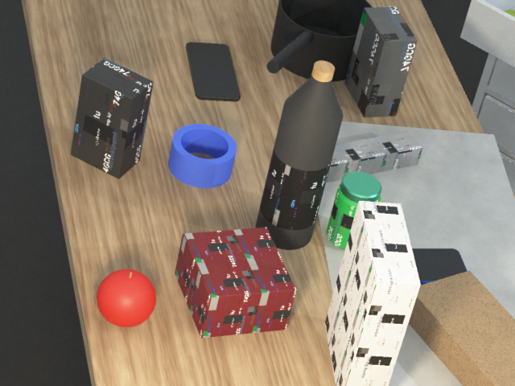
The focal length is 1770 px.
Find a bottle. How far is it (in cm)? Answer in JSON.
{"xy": [301, 160], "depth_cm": 257.2}
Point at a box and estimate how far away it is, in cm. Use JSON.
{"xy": [372, 297], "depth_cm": 231.2}
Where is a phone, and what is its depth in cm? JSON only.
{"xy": [212, 71], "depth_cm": 299.2}
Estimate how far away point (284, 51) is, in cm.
288.2
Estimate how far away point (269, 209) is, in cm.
264.8
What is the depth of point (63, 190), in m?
2.69
